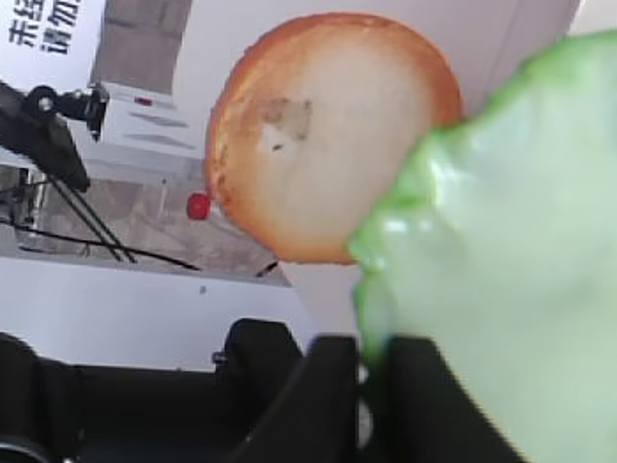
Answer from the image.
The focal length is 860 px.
camera distance: pixel (527, 41) less than pixel (175, 115)? Return a boolean. Answer: True
What depth does the camera see pixel (172, 449) at (cm)? Roughly is fine. Just the number. Answer: 42
Pixel (135, 110) is less than 50 cm from camera, true? Return a boolean. Answer: False
Along the viewing direction, how far away is pixel (142, 329) (cm)? Roughly is fine. Just the number. Answer: 96
So how far away from us is pixel (536, 379) in this picture (cm)? Roughly is fine. Just the number. Answer: 14
quick q: pixel (557, 193) under 8 cm from the cam? Return a boolean. Answer: False
Compute the norm of the vector from pixel (175, 115) to pixel (527, 41). (in cm) Roughly is fine. Just the number. Answer: 103
